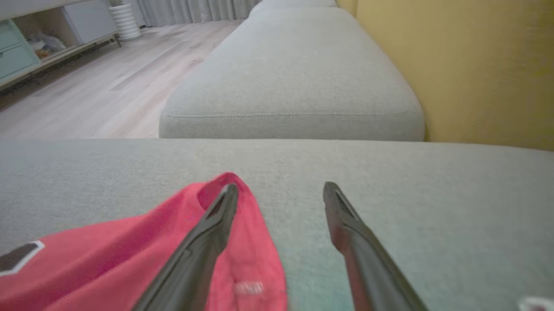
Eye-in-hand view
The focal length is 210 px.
Please report how much more distance separates the camera from the spot at pixel (53, 130) than from the spot at pixel (252, 200). Roughly 91.2 centimetres.
I'm trying to tell which is farther from the camera, the spot at pixel (286, 70) or the spot at pixel (74, 34). The spot at pixel (74, 34).
Say the depth of the spot at pixel (119, 83). Roughly 149.9 centimetres.
The spot at pixel (146, 61) — depth? Roughly 181.4 centimetres.
please estimate depth for the spot at pixel (481, 98) Roughly 31.3 centimetres.
need distance the spot at pixel (53, 130) to the spot at pixel (286, 70) Roughly 137.7 centimetres.
The spot at pixel (252, 200) from the spot at pixel (74, 34), distance? Roughly 272.5 centimetres.
